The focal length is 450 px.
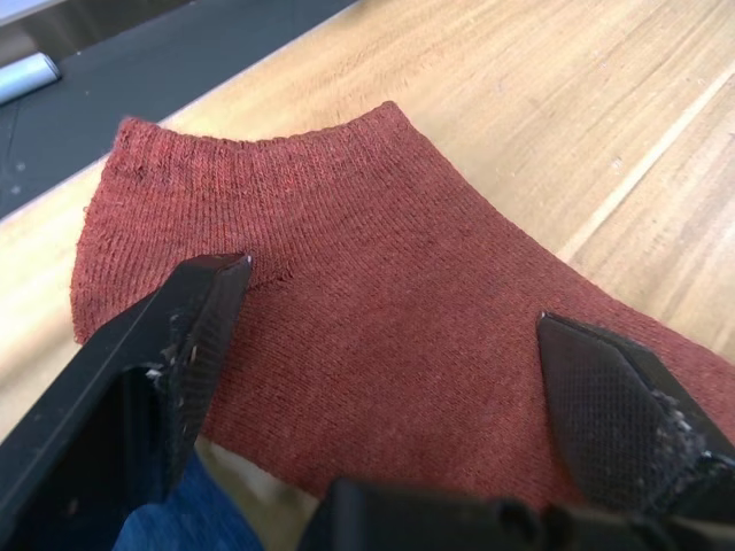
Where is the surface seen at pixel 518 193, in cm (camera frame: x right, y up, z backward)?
(4.7, 2.4, -14.1)

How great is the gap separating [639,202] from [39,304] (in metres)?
0.17

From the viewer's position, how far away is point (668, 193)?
0.474 feet

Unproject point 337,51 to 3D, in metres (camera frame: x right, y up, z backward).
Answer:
(-0.012, 0.083, -0.171)

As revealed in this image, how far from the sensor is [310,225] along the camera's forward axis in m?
0.11

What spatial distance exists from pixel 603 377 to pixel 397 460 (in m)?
0.04

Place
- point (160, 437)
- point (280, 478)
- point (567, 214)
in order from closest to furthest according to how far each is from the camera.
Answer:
point (160, 437), point (280, 478), point (567, 214)

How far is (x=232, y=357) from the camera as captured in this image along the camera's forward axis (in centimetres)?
9.9

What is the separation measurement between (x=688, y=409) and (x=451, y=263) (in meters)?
0.06

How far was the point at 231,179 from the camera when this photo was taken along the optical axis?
0.379 feet

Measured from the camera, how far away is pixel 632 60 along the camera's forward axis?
173mm

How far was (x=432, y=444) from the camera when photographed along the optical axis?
0.09 m

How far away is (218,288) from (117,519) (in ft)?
0.12

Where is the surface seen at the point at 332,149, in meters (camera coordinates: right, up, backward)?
(-0.010, 0.034, -0.126)

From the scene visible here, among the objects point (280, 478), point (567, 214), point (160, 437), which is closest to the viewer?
point (160, 437)

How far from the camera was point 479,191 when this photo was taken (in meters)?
0.14

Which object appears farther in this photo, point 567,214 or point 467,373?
point 567,214

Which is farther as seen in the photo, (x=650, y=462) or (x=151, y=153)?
(x=151, y=153)

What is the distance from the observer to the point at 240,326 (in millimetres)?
103

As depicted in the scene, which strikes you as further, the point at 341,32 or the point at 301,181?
the point at 341,32

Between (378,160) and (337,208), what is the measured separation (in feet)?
0.07

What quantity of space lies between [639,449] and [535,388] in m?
0.03

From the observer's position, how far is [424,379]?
0.10 m
